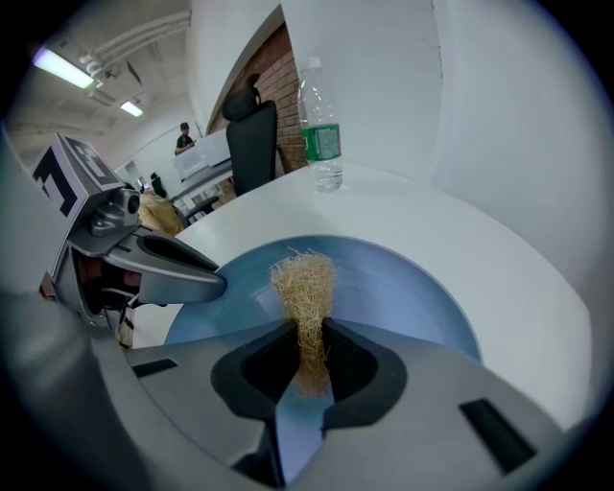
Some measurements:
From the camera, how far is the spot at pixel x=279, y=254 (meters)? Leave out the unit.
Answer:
0.147
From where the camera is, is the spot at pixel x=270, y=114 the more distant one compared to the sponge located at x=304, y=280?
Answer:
Yes.
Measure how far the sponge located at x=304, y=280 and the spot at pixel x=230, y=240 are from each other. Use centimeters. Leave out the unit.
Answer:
17.7
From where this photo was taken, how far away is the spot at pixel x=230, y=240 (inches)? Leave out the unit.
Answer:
8.7
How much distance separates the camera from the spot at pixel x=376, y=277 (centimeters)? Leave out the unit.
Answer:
12.2
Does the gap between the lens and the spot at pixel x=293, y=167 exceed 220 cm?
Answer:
No.
